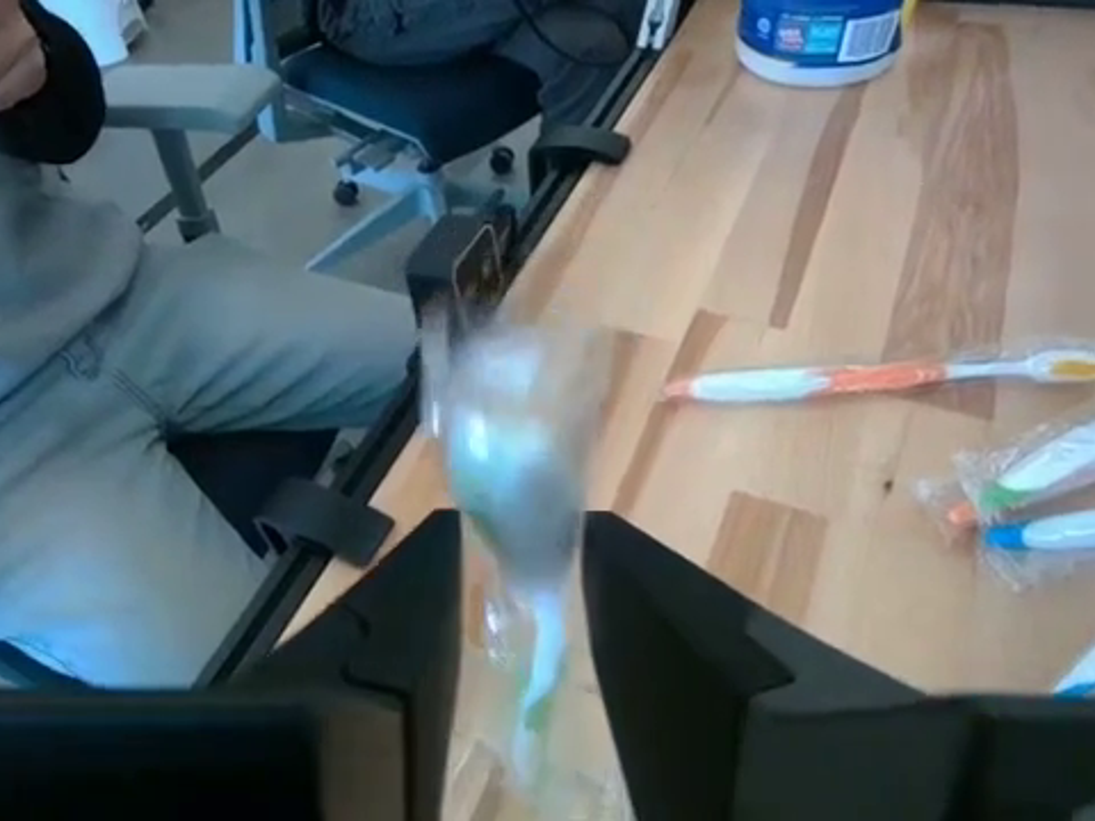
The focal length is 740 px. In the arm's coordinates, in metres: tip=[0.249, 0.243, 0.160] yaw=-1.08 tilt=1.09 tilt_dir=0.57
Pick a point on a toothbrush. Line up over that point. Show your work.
Toothbrush: pixel (1061, 363)
Where the gripper would land: below the picture
Gap right in the picture ~ 0.235 m
Gap up in the picture ~ 0.174 m
Picture right, in the arm's axes = (cos(yaw), sin(yaw)) = (cos(-1.08), sin(-1.08)) = (0.471, -0.882)
Picture up, in the arm's axes = (-sin(yaw), cos(yaw)) = (0.882, 0.471)
Move = gap right * picture right + gap up * picture up = 0.235 * (0.471, -0.882) + 0.174 * (0.882, 0.471) = (0.264, -0.125) m
New position = tip + move = (0.249, 0.243) + (0.264, -0.125) = (0.513, 0.118) m
Length of the move = sqrt(0.264**2 + (-0.125)**2) = 0.292 m
Lined up before moving (within 0.02 m)? 0.292 >= 0.02, so no
